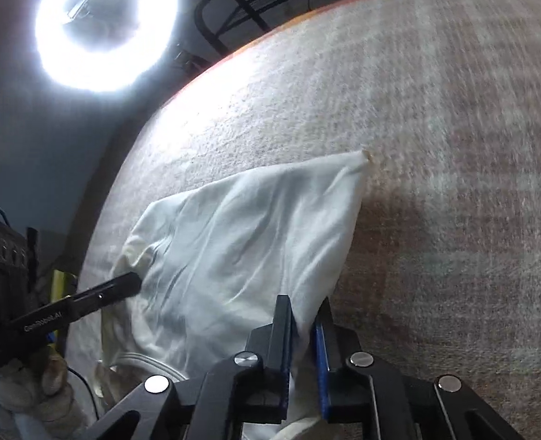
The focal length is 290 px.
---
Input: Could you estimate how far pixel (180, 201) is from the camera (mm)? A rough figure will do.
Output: 221mm
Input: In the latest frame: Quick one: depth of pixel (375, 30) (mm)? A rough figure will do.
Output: 200mm
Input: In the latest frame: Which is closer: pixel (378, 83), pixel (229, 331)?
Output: pixel (229, 331)
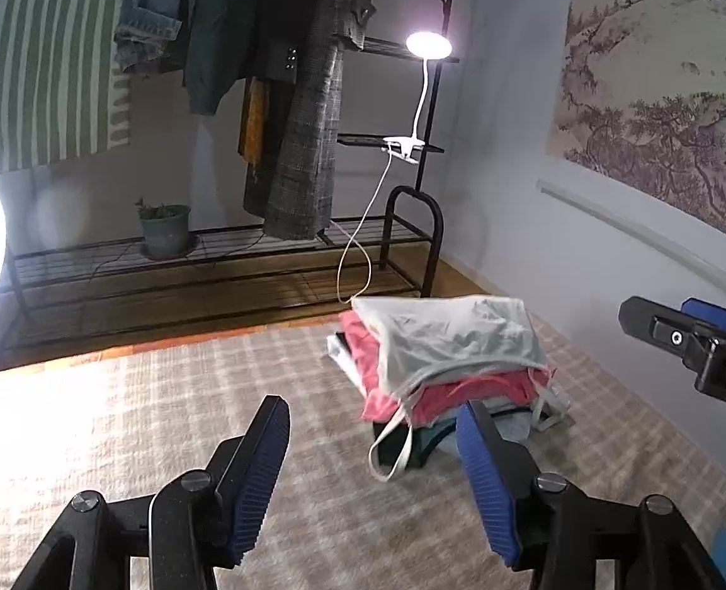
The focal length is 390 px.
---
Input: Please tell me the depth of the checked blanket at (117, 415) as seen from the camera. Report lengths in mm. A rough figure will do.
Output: 392mm
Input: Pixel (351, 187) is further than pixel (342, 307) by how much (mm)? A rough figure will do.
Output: 340mm
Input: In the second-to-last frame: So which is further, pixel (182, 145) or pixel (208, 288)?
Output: pixel (182, 145)
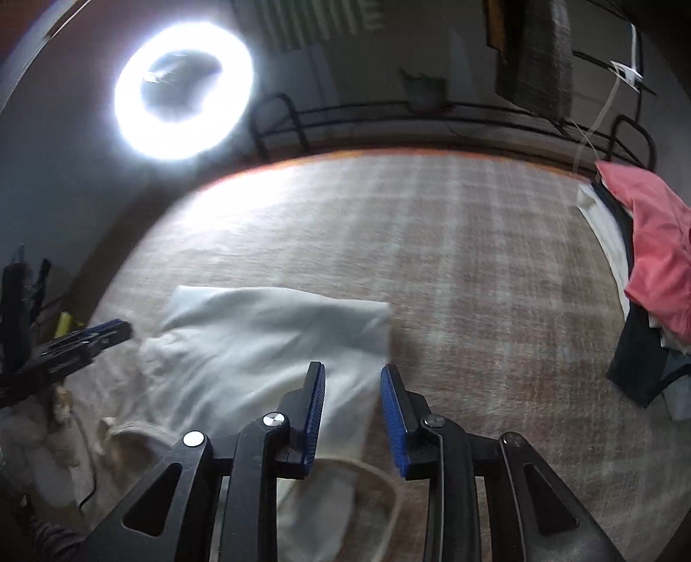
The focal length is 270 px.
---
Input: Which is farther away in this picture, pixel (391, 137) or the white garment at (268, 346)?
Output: pixel (391, 137)
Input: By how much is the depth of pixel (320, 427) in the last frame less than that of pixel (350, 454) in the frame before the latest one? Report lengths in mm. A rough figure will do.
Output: 266mm
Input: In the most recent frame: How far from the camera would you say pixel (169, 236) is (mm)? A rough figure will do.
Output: 355mm
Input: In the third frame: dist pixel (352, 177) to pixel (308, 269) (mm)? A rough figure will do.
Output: 159mm
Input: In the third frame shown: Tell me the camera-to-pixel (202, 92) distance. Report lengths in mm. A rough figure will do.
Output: 309mm
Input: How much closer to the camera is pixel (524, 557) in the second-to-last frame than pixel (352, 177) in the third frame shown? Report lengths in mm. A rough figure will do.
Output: 244mm
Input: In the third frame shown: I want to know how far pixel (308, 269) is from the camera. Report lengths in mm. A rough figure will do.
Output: 222mm
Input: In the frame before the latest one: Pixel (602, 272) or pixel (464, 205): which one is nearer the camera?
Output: pixel (602, 272)
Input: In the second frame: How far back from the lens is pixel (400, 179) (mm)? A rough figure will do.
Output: 1709mm
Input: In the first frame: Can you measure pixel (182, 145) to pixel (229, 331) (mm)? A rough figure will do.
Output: 236mm
